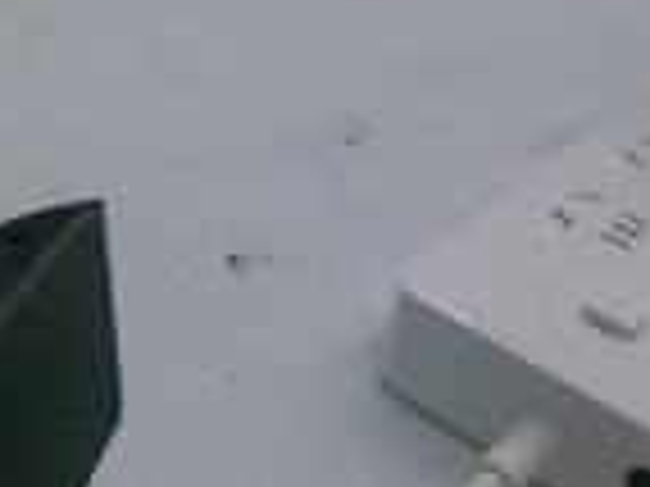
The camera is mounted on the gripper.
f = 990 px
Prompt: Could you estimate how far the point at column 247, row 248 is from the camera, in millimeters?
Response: 271 mm

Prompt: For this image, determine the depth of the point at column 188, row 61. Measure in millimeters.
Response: 357 mm

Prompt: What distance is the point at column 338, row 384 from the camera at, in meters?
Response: 0.231 m

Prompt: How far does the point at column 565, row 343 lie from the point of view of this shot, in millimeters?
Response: 204 mm

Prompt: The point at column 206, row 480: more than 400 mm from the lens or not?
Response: No

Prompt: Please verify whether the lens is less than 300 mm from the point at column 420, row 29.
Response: No

